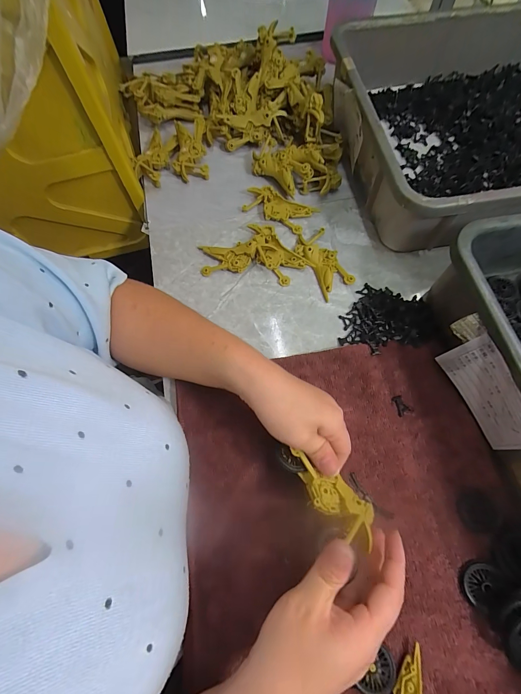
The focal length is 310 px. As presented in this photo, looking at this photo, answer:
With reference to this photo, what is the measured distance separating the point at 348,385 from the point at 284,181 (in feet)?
0.99

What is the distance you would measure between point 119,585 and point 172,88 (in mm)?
656

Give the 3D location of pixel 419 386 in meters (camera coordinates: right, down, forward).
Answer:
(0.180, 0.044, 0.350)

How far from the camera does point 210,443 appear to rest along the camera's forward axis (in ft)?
1.07

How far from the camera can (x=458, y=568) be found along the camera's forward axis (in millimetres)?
284

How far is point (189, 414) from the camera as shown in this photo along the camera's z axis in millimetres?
337

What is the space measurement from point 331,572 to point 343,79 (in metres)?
0.56

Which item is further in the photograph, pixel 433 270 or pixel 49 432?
pixel 433 270

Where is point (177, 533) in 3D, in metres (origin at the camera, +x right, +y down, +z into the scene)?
(-0.065, 0.147, 0.243)

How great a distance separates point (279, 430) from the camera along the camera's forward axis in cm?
25.2

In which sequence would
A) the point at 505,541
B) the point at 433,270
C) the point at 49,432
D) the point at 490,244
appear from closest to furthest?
the point at 49,432 → the point at 505,541 → the point at 490,244 → the point at 433,270

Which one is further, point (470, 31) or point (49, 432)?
point (470, 31)

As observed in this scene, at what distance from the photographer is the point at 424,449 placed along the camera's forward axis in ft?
1.06

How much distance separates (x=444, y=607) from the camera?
27.4 centimetres

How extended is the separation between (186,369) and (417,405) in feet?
0.83

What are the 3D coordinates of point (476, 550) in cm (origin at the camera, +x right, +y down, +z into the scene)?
(20.2, 19.1, 29.0)

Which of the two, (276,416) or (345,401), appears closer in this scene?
(276,416)

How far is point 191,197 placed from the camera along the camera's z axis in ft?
1.56

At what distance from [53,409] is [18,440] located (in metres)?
0.03

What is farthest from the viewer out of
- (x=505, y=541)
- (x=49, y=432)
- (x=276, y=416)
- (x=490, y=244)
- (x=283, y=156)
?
(x=283, y=156)

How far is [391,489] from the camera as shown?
0.31m

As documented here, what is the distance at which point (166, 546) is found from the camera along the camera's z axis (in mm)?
228

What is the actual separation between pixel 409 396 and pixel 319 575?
0.21 m
